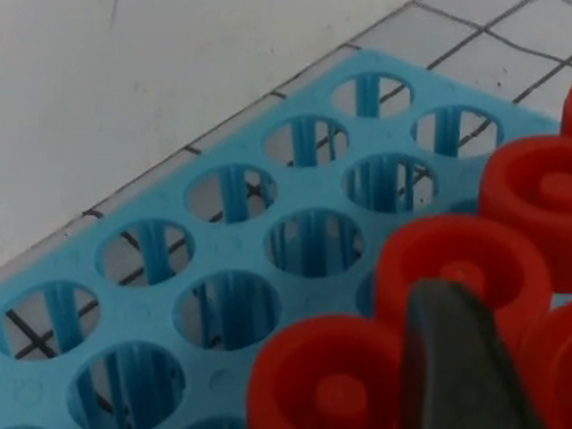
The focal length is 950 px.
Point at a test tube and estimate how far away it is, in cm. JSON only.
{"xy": [476, 253], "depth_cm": 16.6}
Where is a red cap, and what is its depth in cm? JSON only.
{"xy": [566, 192], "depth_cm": 17.5}
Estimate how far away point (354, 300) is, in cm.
22.6
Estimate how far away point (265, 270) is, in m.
0.238
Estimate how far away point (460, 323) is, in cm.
10.1
